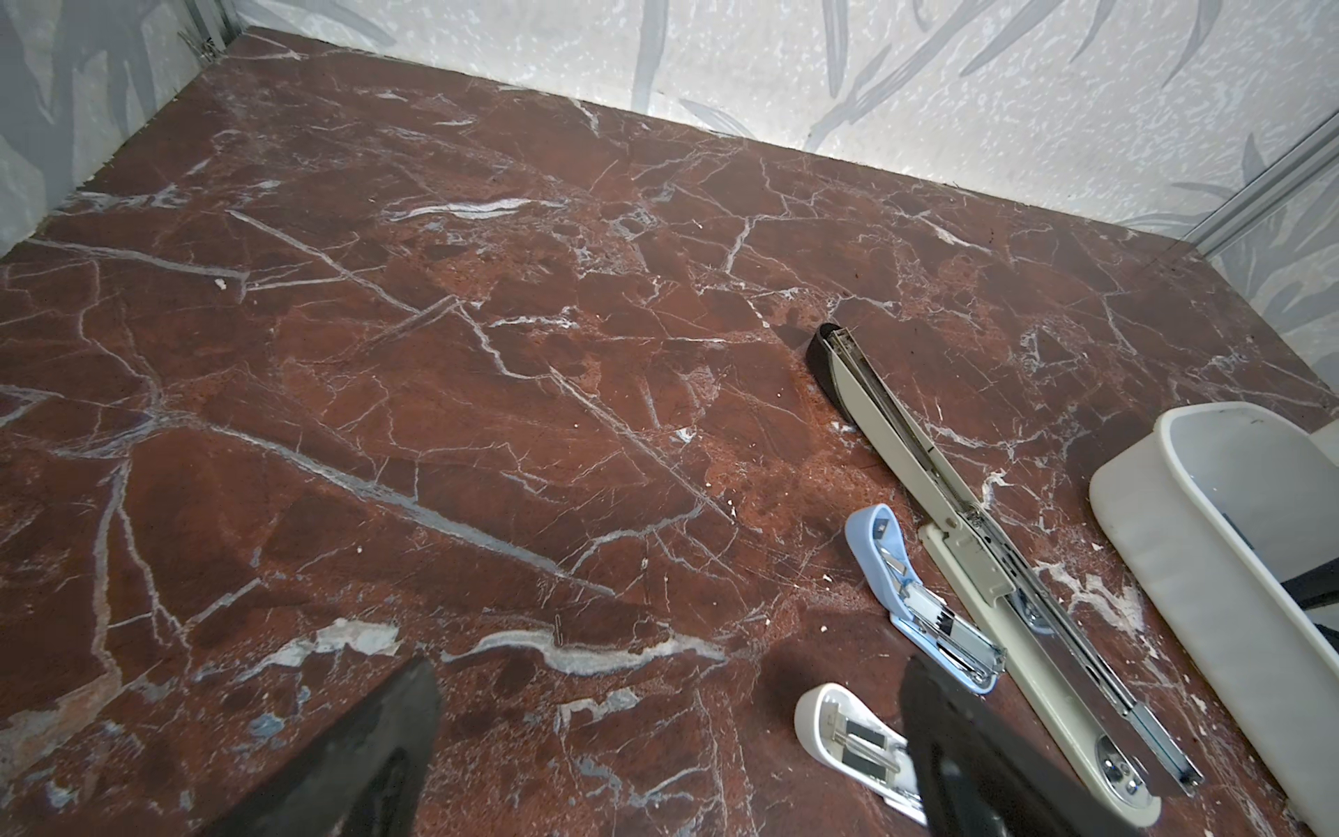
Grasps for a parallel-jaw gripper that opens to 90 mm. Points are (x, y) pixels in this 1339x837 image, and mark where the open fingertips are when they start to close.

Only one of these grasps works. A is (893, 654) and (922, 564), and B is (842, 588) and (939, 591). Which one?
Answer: A

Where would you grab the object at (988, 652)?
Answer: [[869, 633], [932, 577]]

